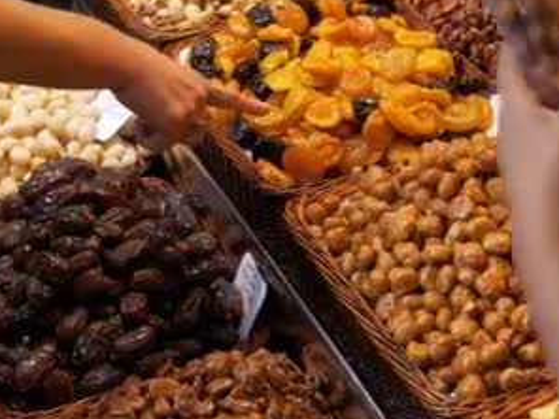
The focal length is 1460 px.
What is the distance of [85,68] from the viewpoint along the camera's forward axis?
2214mm

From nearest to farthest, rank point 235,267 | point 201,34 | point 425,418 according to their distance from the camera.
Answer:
1. point 425,418
2. point 235,267
3. point 201,34

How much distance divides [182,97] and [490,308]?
0.62 meters

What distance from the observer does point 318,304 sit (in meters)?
2.70

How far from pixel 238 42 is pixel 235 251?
1.91 feet

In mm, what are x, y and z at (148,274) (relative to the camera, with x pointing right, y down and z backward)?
(-237, 118, -2672)

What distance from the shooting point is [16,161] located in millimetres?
3239

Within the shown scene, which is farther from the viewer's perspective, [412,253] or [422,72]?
[422,72]

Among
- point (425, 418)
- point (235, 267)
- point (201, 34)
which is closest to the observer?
point (425, 418)

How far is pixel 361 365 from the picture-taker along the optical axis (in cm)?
258

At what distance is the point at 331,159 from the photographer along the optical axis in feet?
9.66

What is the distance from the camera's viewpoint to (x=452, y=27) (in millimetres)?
3351

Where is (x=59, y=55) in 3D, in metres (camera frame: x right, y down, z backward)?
(-0.32, -0.23, -2.17)

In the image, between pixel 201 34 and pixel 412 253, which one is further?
pixel 201 34

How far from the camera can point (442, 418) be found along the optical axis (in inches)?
88.7

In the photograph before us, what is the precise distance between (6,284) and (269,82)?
0.80 metres

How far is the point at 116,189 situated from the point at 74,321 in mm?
317

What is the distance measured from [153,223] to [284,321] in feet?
1.01

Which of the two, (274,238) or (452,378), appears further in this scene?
(274,238)

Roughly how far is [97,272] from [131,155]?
579mm

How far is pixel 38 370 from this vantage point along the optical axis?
8.42 feet

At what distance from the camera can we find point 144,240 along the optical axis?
8.89 ft

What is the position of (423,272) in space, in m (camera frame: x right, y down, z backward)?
(0.25, 0.11, -2.51)
